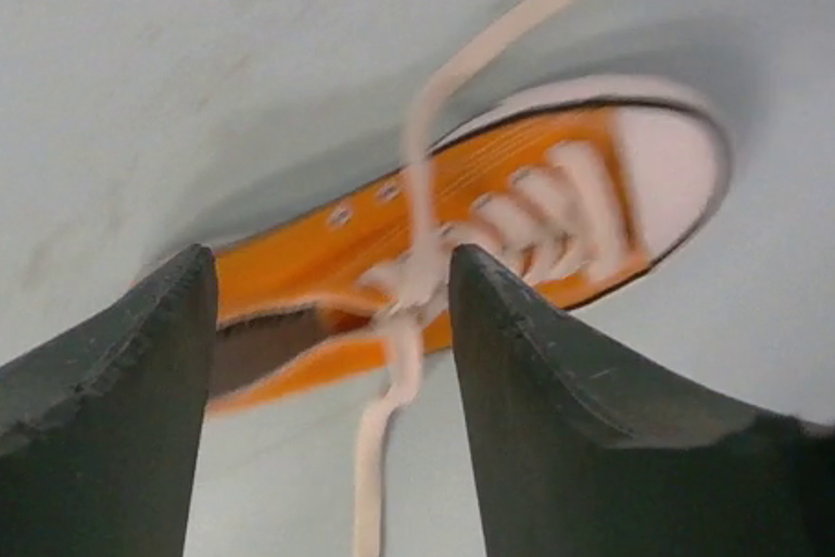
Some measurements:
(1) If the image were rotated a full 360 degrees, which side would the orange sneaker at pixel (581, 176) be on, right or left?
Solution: Right.
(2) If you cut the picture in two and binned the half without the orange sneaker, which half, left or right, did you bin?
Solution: Left.
